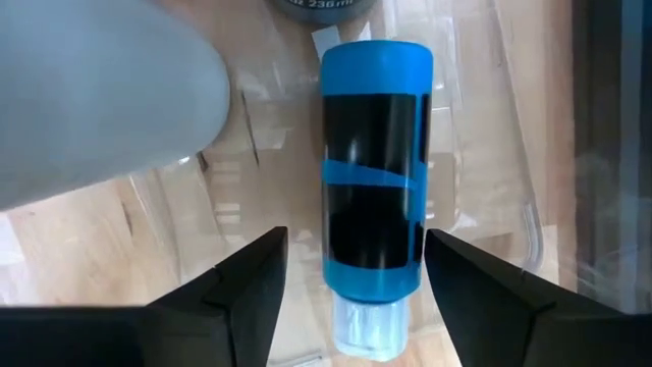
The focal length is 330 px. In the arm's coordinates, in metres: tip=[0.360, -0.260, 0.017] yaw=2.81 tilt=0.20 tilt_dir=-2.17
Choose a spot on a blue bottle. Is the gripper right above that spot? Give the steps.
Blue bottle: pixel (374, 184)
Where the gripper would land: (357, 240)
Error right in the image ≈ 0.002 m
Error up in the image ≈ 0.021 m
Image right, in the arm's axes = (cos(yaw), sin(yaw)) = (cos(2.81), sin(2.81)) = (-0.946, 0.326)
Image up, in the arm's axes = (-sin(yaw), cos(yaw)) = (-0.326, -0.946)
Move = error right × image right + error up × image up = 0.002 × (-0.946, 0.326) + 0.021 × (-0.326, -0.946) = (-0.009, -0.019) m
Goal = tip + move = (0.360, -0.260) + (-0.009, -0.019) = (0.351, -0.279) m
Length of the move = √((-0.009)² + (-0.019)²) = 0.021 m
Lined up (within 0.02 m)? 0.021 ≥ 0.02, so no
